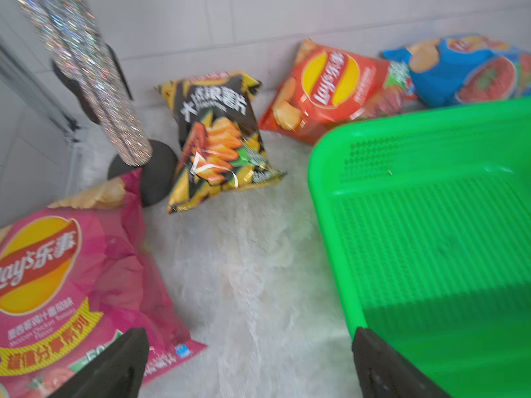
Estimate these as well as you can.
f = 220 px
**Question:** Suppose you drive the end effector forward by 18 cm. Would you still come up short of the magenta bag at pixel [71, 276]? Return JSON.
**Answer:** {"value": false}

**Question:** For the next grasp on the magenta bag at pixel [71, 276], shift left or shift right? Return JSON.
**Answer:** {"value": "left"}

